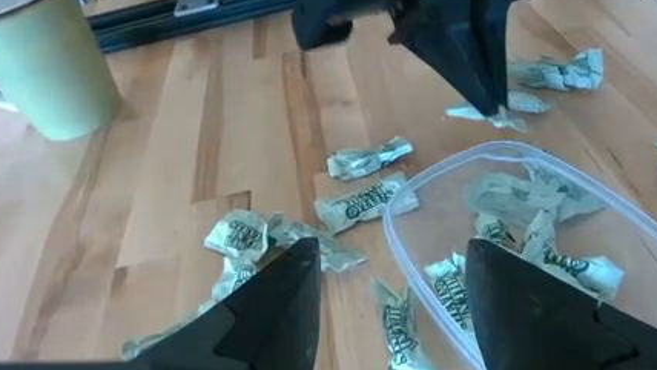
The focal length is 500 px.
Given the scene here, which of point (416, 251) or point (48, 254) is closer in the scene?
point (416, 251)

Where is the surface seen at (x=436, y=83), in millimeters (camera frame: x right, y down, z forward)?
(85, -79, 384)

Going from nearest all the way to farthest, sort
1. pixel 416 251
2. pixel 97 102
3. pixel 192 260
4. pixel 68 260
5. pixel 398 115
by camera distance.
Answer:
pixel 416 251, pixel 192 260, pixel 68 260, pixel 398 115, pixel 97 102

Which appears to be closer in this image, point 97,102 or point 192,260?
point 192,260

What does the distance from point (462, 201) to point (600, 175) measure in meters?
0.082

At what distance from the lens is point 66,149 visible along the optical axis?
424 mm

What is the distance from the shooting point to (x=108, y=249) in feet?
1.072

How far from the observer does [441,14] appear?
0.270 m

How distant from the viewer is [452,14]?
27.2 cm

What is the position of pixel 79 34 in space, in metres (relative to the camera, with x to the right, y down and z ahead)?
(-0.200, -0.121, 0.403)

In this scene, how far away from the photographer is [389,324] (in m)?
0.233

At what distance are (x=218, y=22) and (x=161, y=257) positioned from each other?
315mm

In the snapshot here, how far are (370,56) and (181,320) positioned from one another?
271 millimetres

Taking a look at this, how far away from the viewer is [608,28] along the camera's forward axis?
1.277ft

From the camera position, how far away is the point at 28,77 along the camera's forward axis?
1.280ft

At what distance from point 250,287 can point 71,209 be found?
13.03 inches

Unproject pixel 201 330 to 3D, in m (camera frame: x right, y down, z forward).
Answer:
(-0.017, 0.019, 0.067)

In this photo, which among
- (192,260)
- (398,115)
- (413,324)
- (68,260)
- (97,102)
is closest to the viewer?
(413,324)

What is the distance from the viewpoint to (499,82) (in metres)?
0.287

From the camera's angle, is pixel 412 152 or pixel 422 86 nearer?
pixel 412 152

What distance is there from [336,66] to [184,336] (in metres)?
0.386

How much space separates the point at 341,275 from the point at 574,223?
0.130 meters

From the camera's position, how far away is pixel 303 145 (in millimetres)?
364
